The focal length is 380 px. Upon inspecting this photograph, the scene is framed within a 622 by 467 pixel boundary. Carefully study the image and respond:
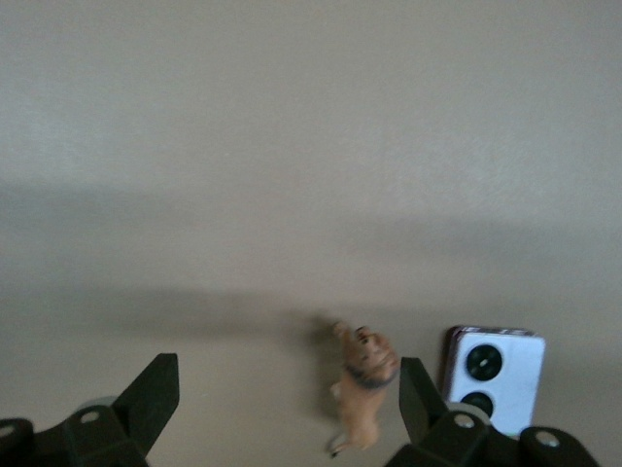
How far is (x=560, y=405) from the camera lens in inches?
12.61

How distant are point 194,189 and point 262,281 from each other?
0.083m

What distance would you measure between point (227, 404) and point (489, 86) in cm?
31.2

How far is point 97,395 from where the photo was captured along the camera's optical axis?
0.918 feet

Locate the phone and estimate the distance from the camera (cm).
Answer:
(491, 376), 29.0 cm

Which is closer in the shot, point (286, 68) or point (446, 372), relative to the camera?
point (286, 68)

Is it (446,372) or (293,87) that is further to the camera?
(446,372)

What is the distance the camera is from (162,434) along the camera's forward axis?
28.8 cm

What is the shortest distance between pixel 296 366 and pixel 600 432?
0.903 ft

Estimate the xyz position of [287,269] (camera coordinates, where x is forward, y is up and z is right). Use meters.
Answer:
(0.281, -0.023, -0.020)

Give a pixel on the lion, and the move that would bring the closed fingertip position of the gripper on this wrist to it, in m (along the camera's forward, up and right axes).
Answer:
(363,394), offset (0.080, -0.040, 0.043)

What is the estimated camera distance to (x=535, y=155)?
0.289m

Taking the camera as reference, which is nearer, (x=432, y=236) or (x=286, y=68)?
(x=286, y=68)

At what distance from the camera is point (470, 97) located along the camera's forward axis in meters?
0.278

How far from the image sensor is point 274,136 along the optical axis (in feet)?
0.879

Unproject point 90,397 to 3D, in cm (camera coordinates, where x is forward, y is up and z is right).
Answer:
(27.9, -11.9, -16.7)

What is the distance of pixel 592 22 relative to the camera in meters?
0.279

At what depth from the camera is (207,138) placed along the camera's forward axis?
264 millimetres

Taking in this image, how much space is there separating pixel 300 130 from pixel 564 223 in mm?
221
